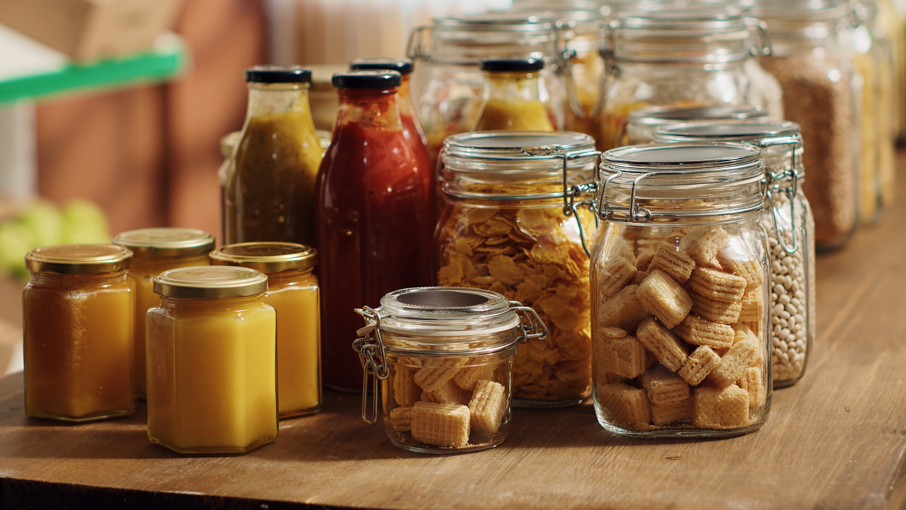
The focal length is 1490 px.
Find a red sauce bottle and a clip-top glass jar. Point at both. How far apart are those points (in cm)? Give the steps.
Red sauce bottle: pixel (366, 215), depth ≈ 92.9 cm
Clip-top glass jar: pixel (680, 292), depth ≈ 83.4 cm
Offset in the image plane ≈ 18.6 cm
Depth offset = 92.9 - 83.4 = 9.5 cm
Total distance = √(offset in the image plane² + depth offset²) = √(18.6² + 9.5²) = 20.9 cm
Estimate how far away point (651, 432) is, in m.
0.859
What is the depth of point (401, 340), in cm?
84.1
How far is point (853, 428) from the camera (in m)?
0.874
